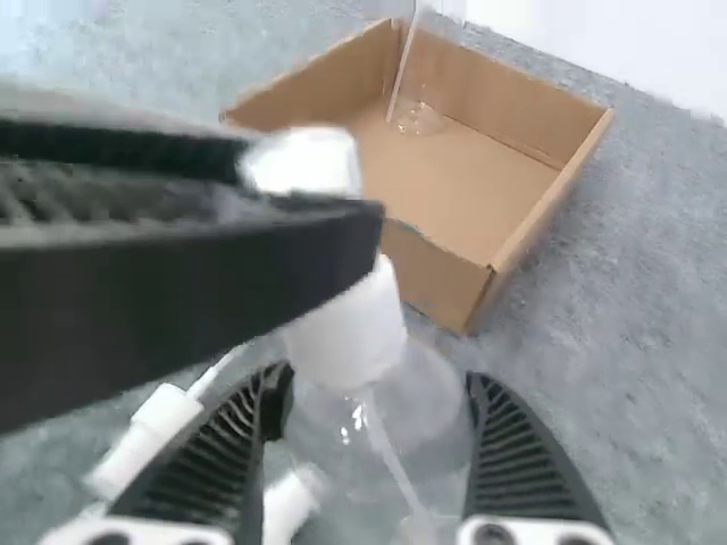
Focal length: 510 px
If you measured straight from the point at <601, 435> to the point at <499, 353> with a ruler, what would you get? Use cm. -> 5.7 cm
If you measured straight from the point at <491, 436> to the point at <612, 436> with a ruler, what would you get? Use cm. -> 15.5 cm
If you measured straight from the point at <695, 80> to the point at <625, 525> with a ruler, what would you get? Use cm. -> 35.4 cm
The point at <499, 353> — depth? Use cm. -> 25.2 cm
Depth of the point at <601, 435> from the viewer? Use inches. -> 9.1 in
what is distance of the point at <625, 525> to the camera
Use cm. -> 20.9 cm
